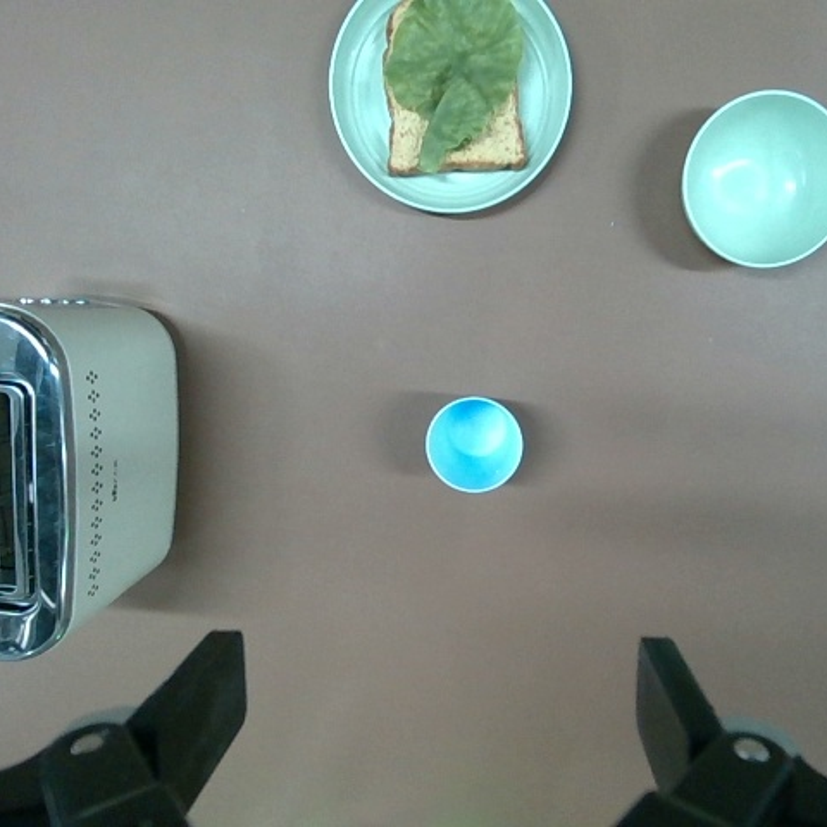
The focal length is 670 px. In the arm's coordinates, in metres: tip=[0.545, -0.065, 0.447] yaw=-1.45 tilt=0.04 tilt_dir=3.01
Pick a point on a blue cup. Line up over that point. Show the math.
Blue cup: at (472, 438)
Going straight down, the gripper lands at: (478, 428)
Gap right in the image ≈ -0.005 m
Gap up in the image ≈ -0.009 m
Image right, in the arm's axes = (cos(yaw), sin(yaw)) = (cos(-1.45), sin(-1.45)) = (0.121, -0.993)
Image up, in the arm's axes = (-sin(yaw), cos(yaw)) = (0.993, 0.121)
Move = gap right × image right + gap up × image up = -0.005 × (0.121, -0.993) + (-0.009) × (0.993, 0.121) = (-0.010, 0.004) m
Goal = tip + move = (0.545, -0.065) + (-0.010, 0.004) = (0.535, -0.061) m
Length of the move = √((-0.010)² + 0.004²) = 0.011 m
Already lined up (within 0.02 m)? 0.011 < 0.02, so yes
